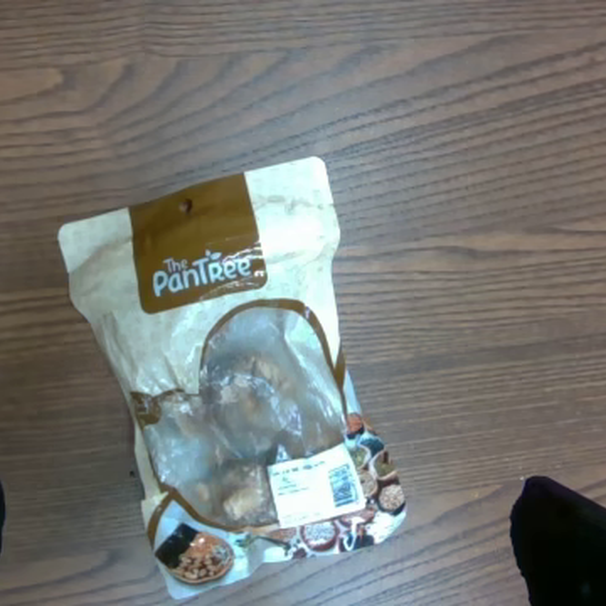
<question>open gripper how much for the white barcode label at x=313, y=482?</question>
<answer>4.7 cm</answer>
